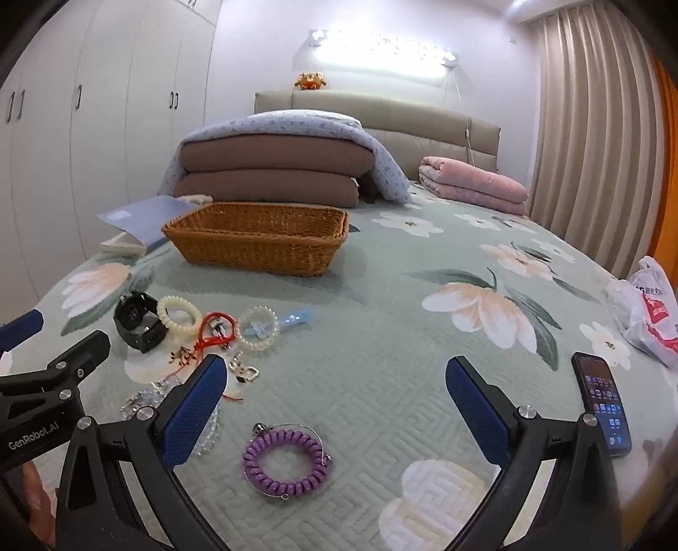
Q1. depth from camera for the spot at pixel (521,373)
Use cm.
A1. About 21.7 cm.

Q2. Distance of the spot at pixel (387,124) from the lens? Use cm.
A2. Somewhere near 154.6 cm.

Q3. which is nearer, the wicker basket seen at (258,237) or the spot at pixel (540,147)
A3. That would be the wicker basket seen at (258,237).

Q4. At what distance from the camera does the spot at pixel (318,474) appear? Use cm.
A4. 13.0 cm or so.

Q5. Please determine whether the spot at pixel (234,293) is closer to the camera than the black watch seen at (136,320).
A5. Nope

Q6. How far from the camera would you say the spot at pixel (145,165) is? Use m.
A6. It's roughly 1.132 m from the lens.

